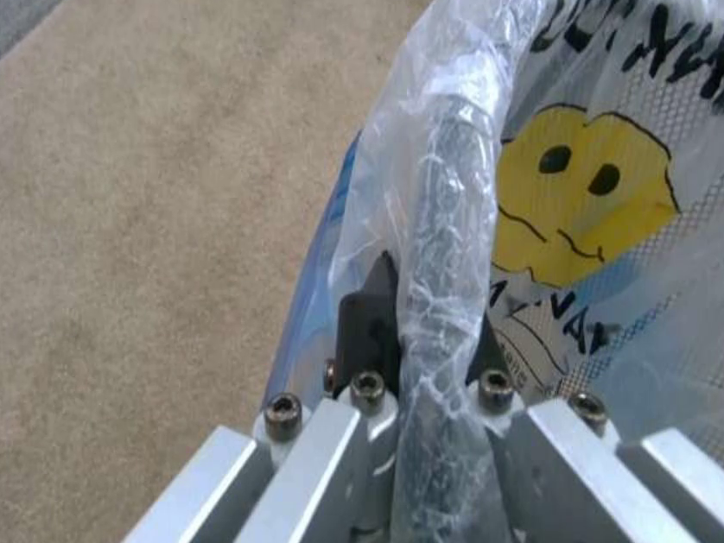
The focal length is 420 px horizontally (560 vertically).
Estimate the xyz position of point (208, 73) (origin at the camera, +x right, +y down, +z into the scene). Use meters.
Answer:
(-0.227, -0.221, 0.637)

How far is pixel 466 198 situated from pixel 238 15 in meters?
0.71

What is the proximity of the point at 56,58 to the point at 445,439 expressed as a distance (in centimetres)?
72.6

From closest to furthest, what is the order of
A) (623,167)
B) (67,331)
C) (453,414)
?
1. (453,414)
2. (623,167)
3. (67,331)

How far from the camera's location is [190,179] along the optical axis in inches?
21.61

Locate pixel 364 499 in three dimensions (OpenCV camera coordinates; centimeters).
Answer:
(0.1, 3.8, 9.3)

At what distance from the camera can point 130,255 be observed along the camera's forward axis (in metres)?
0.49

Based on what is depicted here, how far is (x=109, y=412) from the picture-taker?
412 millimetres

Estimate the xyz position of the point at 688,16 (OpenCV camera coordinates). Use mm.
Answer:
(110, -65, 143)

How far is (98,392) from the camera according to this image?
1.371 ft

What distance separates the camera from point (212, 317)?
47.4 centimetres

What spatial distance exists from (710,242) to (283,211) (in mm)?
451

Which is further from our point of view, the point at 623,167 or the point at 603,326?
the point at 603,326

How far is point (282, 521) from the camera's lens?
0.07m

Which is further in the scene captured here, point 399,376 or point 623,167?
point 623,167

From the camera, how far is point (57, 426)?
1.305 ft

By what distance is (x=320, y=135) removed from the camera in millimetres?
618

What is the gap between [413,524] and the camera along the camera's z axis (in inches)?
3.66

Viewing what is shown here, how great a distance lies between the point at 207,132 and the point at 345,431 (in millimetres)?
569

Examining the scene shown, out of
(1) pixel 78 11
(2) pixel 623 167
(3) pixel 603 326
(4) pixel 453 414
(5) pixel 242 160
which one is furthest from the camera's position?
(1) pixel 78 11

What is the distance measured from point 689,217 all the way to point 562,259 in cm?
5.5

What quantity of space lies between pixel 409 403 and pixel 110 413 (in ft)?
1.36

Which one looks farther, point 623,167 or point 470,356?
point 623,167
